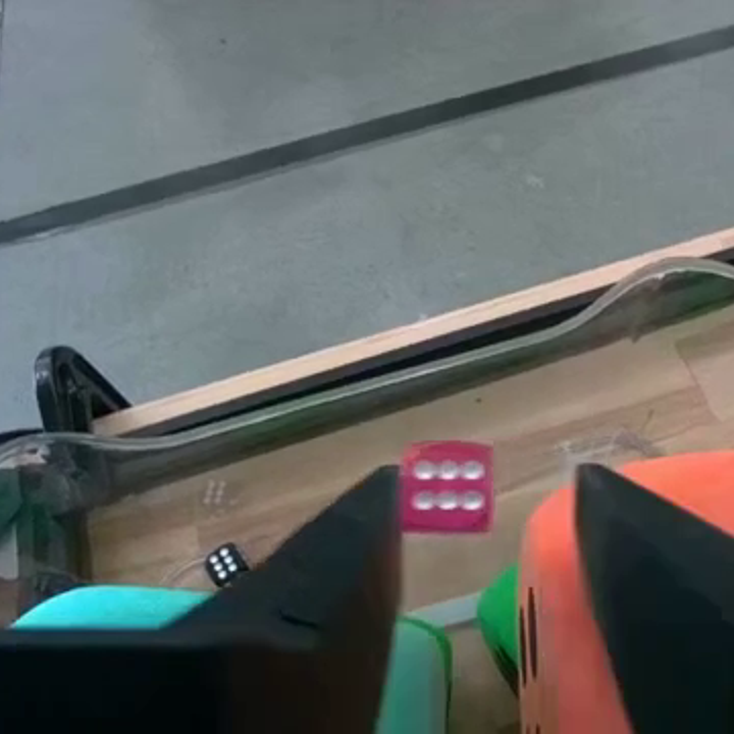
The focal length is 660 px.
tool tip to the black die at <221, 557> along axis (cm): 13
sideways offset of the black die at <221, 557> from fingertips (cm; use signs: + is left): 10
